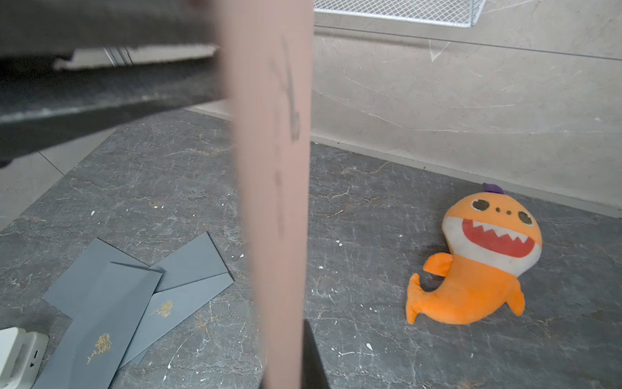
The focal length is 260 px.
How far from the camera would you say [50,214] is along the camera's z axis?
0.500m

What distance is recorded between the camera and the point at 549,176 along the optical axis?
51.4cm

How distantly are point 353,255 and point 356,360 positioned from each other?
14.2 cm

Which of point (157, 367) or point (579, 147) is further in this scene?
point (579, 147)

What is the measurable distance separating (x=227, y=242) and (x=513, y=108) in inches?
21.03

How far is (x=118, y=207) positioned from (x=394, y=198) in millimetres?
555

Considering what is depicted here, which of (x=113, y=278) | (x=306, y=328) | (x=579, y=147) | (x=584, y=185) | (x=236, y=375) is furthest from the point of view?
(x=584, y=185)

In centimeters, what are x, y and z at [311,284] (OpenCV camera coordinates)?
(-0.1, 13.4, 42.2)

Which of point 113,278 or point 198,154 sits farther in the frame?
point 198,154

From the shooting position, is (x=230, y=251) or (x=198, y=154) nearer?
(x=230, y=251)

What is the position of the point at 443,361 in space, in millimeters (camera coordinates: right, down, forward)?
(177, 209, 367)

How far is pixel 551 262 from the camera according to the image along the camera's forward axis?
444 mm

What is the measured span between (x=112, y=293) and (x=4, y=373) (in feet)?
0.426

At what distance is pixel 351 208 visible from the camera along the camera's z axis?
50.0 centimetres

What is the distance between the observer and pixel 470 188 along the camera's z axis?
1.718ft

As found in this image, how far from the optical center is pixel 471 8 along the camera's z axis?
0.971ft

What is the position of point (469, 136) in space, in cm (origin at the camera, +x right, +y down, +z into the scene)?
(30.1, -10.5, 50.4)

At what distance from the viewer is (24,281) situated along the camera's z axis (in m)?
0.424

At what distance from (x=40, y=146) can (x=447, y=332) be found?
0.460 meters

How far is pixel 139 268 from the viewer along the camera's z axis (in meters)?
0.432

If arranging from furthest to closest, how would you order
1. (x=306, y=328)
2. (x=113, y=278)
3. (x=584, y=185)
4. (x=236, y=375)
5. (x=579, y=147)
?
(x=584, y=185), (x=579, y=147), (x=113, y=278), (x=236, y=375), (x=306, y=328)

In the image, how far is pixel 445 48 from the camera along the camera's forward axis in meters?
0.408

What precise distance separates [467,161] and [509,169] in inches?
2.93
